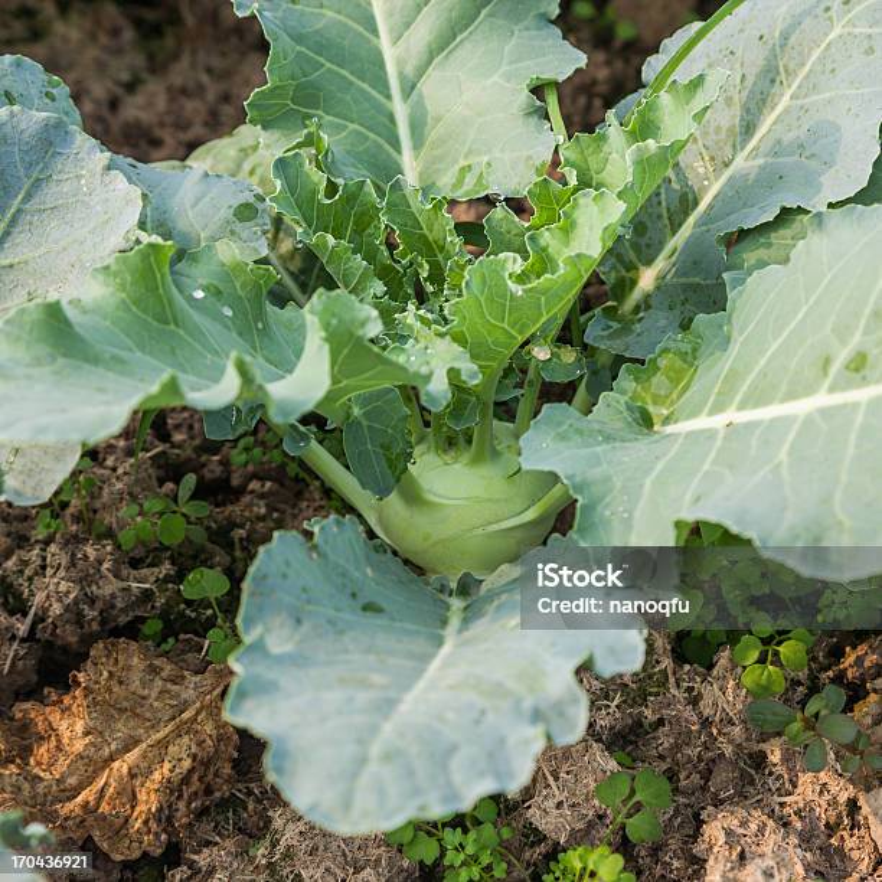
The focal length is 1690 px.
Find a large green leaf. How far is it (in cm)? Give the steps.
Location: (399, 682)
Edges: (235, 656), (587, 711)
Size in the image = √((587 - 235)² + (711 - 656)²) = 356 px
Actual size ≈ 11.6 cm
Depth = focal length × actual size / size in the image = 1690 × 11.6 / 356 = 55.1 cm
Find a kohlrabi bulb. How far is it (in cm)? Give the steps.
Location: (470, 509)
Edges: (379, 526), (564, 493)
Size in the image = √((564 - 379)² + (526 - 493)²) = 188 px
Actual size ≈ 7.9 cm
Depth = focal length × actual size / size in the image = 1690 × 7.9 / 188 = 71.0 cm
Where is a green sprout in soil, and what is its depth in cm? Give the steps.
Location: (460, 845)
Edges: (386, 839), (513, 856)
Size in the image = √((513 - 386)² + (856 - 839)²) = 128 px
Actual size ≈ 5.0 cm
Depth = focal length × actual size / size in the image = 1690 × 5.0 / 128 = 66.0 cm
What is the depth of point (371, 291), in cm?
69.2
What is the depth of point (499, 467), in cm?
71.6
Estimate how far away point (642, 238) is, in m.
0.764
